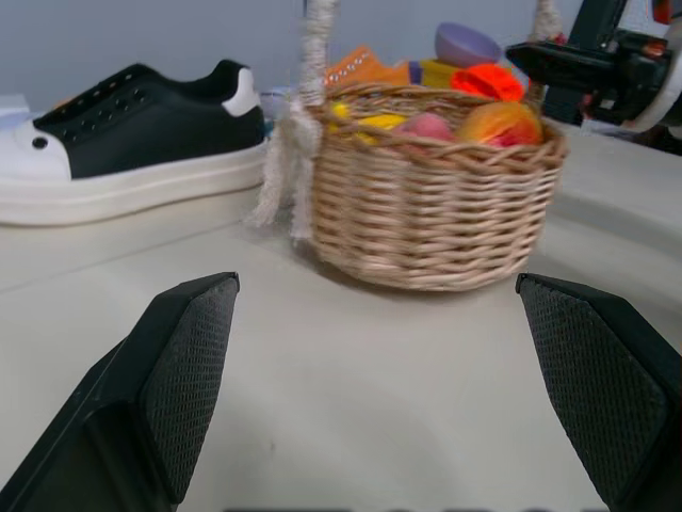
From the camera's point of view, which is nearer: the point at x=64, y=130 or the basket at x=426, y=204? The basket at x=426, y=204.
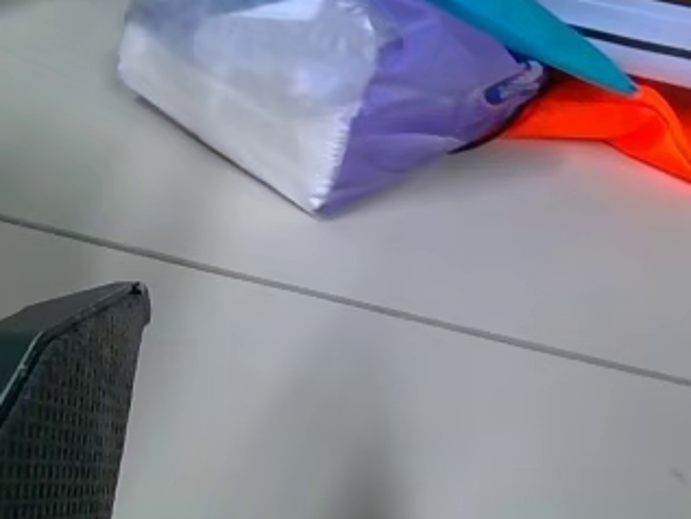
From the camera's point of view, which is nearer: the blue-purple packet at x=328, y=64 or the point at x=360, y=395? The point at x=360, y=395.
